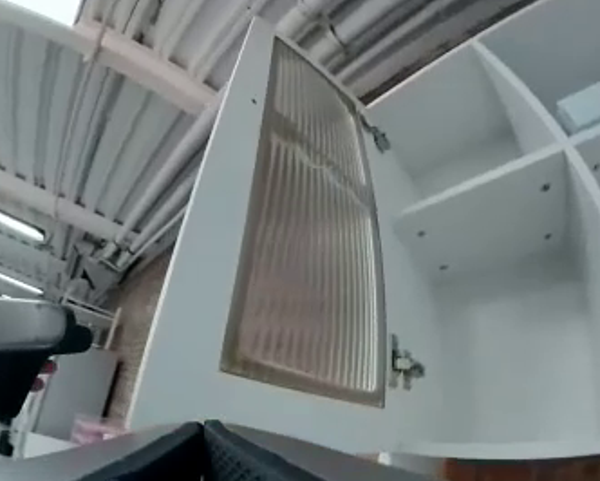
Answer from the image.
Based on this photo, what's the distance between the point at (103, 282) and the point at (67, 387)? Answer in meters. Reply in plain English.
Just about 2.01 metres.
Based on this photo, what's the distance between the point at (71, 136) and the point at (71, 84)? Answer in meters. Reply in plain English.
Just about 0.52 metres.
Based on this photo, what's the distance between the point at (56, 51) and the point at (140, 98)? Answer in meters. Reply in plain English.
Just about 0.67 metres.
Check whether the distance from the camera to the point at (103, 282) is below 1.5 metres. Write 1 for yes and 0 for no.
0
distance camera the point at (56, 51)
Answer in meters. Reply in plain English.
1.18 metres.
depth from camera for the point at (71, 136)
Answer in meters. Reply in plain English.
Looks like 1.73 metres.
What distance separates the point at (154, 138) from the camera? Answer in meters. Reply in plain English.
Depth: 1.86 metres.
